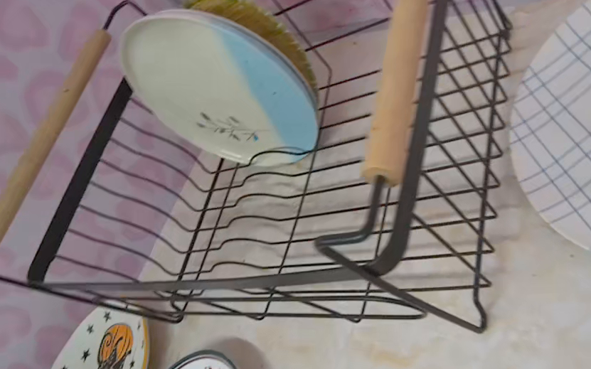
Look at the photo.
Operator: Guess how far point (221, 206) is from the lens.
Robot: 0.646 m
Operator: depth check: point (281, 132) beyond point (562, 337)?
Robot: yes
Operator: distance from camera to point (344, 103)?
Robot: 0.582 m
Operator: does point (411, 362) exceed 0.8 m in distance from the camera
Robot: no
